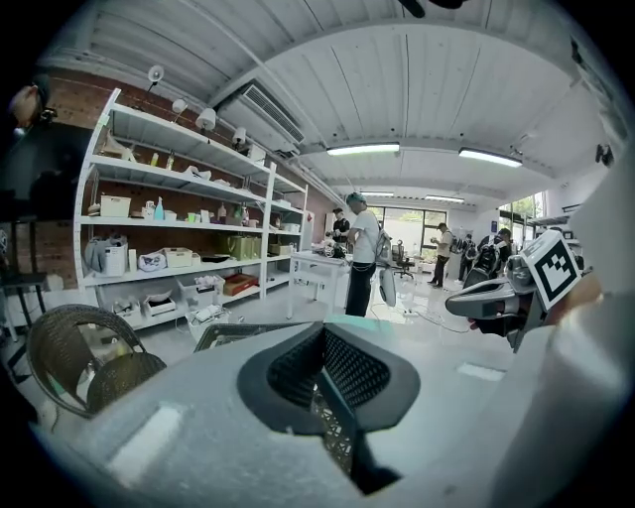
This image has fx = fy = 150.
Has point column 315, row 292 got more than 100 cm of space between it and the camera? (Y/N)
Y.

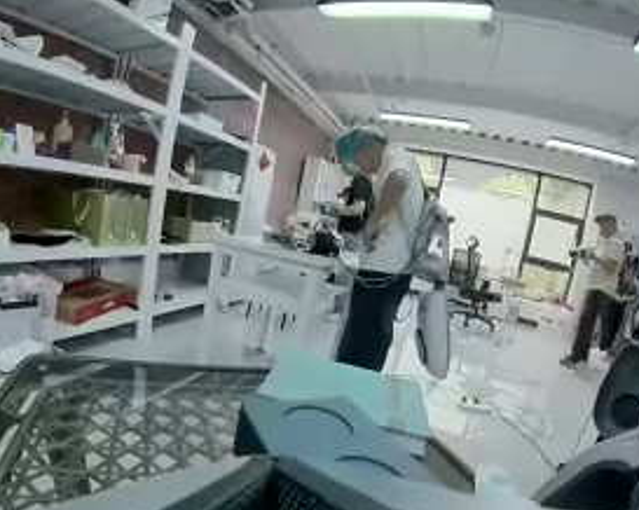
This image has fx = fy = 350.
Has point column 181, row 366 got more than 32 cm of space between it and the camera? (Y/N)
Y.

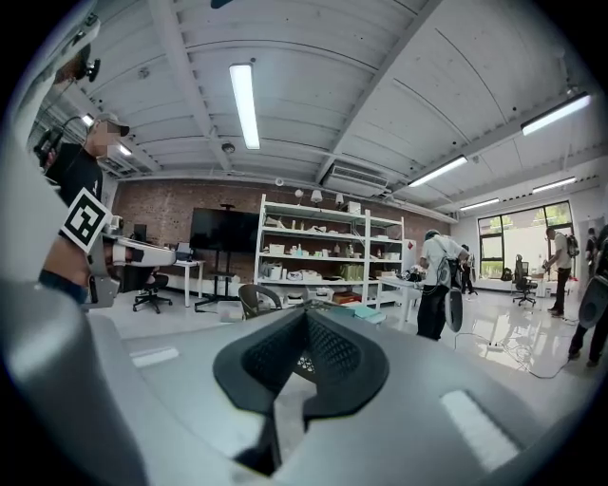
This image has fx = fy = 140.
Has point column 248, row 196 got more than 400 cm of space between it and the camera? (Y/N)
N.

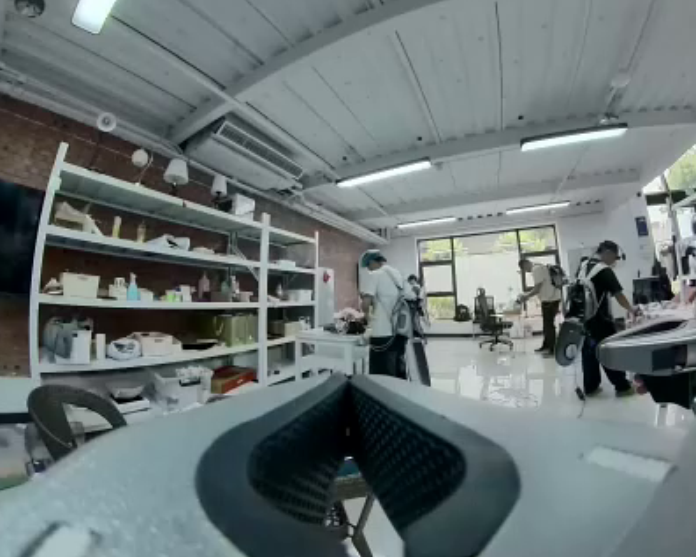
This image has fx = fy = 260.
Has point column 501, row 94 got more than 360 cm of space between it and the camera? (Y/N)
N.

